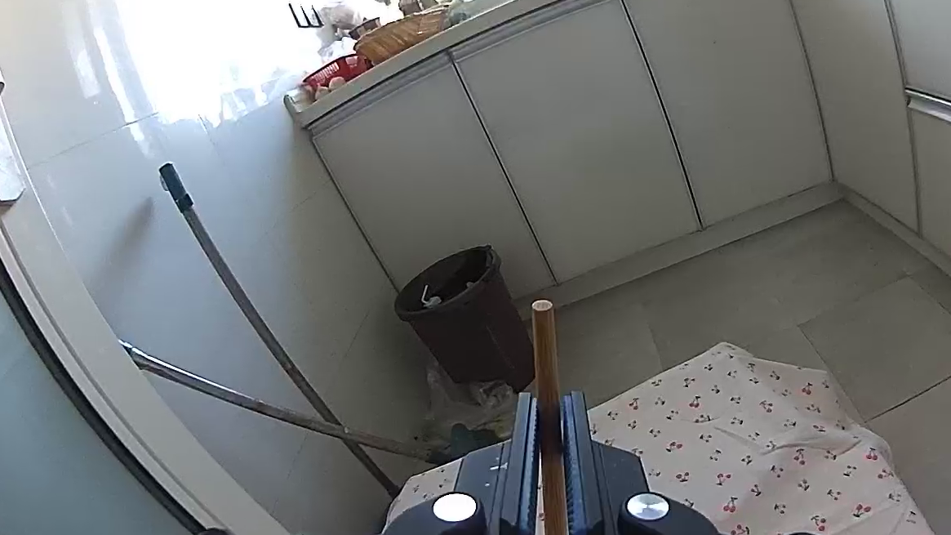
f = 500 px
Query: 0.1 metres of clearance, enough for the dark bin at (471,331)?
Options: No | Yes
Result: No
